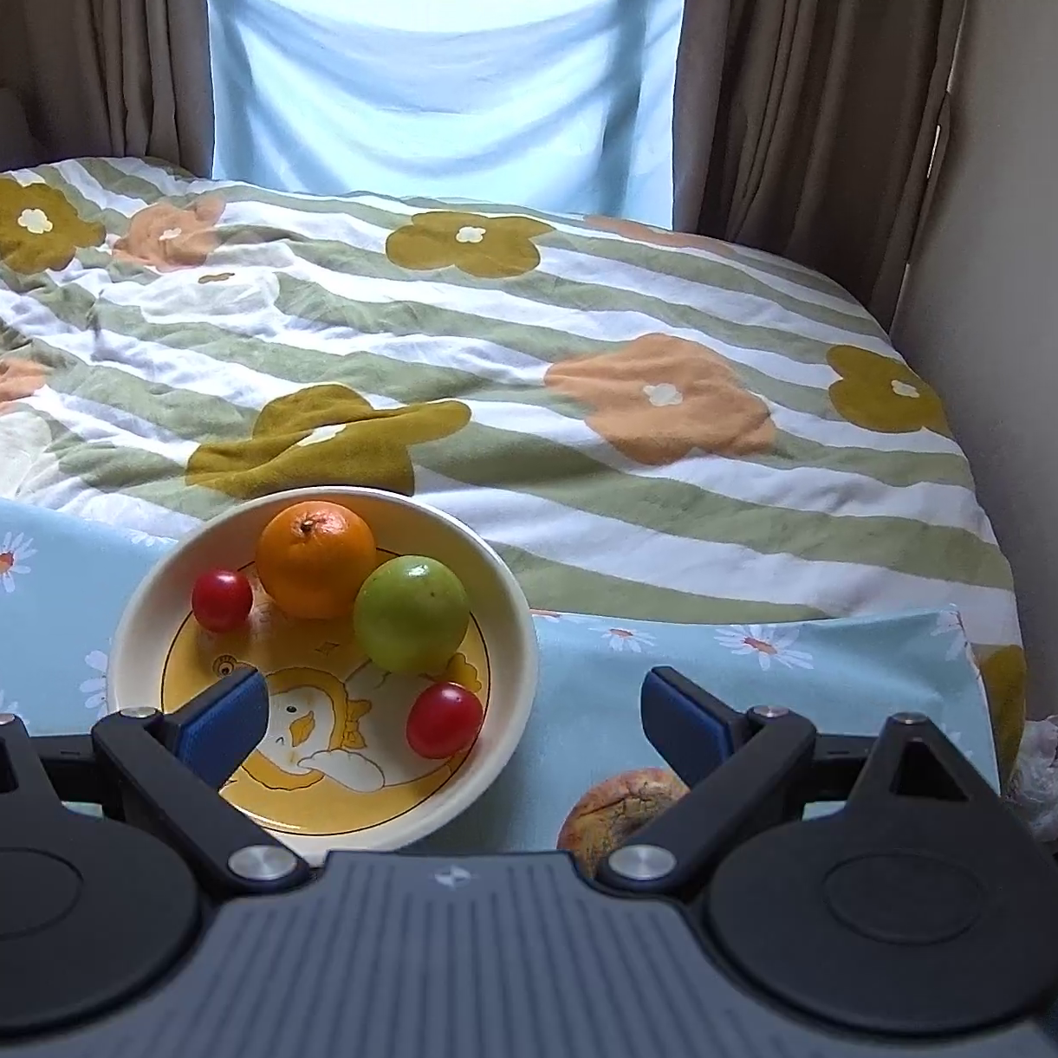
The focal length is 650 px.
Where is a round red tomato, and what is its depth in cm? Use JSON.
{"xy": [444, 718], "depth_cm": 26.5}
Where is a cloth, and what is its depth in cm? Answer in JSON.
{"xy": [30, 586], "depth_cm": 34.0}
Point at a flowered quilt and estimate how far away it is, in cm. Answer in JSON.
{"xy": [675, 425], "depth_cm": 71.0}
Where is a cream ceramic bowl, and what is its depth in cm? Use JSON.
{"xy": [165, 660], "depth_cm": 29.9}
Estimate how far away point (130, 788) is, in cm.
7.1
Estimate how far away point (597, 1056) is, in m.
0.034
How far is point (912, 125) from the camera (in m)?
0.832
